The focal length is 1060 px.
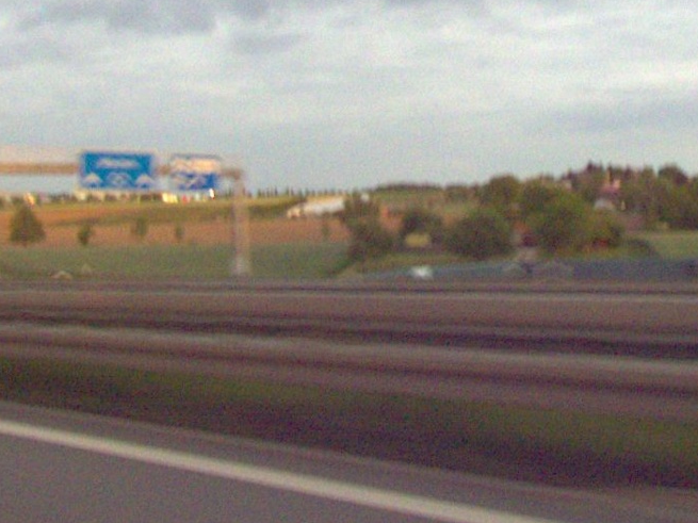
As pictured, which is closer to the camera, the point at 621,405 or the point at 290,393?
the point at 621,405

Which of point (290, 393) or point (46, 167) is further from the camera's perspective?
point (46, 167)

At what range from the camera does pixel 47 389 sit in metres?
12.4

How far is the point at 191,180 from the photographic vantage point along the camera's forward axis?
7099cm

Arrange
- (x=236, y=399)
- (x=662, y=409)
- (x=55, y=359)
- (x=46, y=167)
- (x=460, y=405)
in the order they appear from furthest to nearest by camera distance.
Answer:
(x=46, y=167), (x=55, y=359), (x=236, y=399), (x=460, y=405), (x=662, y=409)

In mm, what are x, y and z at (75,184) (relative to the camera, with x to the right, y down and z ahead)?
(-16465, -4493, 65734)

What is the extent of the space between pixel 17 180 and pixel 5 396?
54986 millimetres

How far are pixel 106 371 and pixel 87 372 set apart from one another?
338mm

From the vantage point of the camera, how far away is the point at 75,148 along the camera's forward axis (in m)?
66.3

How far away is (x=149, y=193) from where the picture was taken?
2721 inches

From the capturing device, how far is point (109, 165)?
67298 mm

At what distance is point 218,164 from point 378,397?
63142mm

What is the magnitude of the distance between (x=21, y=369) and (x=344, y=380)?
635cm

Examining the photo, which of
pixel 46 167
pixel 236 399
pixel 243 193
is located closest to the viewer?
pixel 236 399

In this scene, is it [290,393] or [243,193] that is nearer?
[290,393]

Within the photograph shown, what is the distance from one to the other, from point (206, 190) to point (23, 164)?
40.2 ft

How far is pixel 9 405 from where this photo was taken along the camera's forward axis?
11.3 m

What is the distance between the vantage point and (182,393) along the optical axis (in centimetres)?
1097

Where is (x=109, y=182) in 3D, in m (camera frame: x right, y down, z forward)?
(-14.77, -4.78, 67.32)

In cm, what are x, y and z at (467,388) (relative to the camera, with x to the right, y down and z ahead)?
(84, 87, 742)

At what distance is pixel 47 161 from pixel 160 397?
57044mm

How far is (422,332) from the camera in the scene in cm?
1192

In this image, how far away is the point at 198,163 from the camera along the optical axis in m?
71.4
